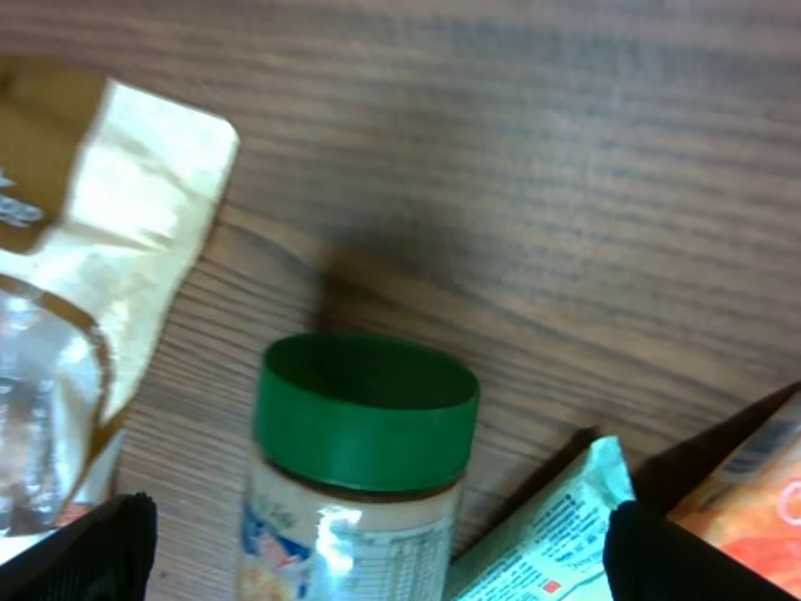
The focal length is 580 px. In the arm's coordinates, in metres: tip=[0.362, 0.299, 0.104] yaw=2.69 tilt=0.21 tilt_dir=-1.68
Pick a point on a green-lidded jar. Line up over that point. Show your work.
Green-lidded jar: at (365, 408)
Where the gripper would land: (397, 416)
Error right in the picture ≈ -0.008 m
Error up in the picture ≈ 0.003 m
Picture right, in the arm's axes = (cos(yaw), sin(yaw)) = (cos(2.69), sin(2.69)) = (-0.900, 0.436)
Picture up, in the arm's axes = (-sin(yaw), cos(yaw)) = (-0.436, -0.900)
Move = error right × picture right + error up × picture up = -0.008 × (-0.900, 0.436) + 0.003 × (-0.436, -0.900) = (0.006, -0.006) m
New position = tip + move = (0.362, 0.299) + (0.006, -0.006) = (0.368, 0.293) m
Distance to move = √(0.006² + (-0.006)²) = 0.008 m
Lined up already (within 0.02 m)? 0.008 < 0.02, so yes
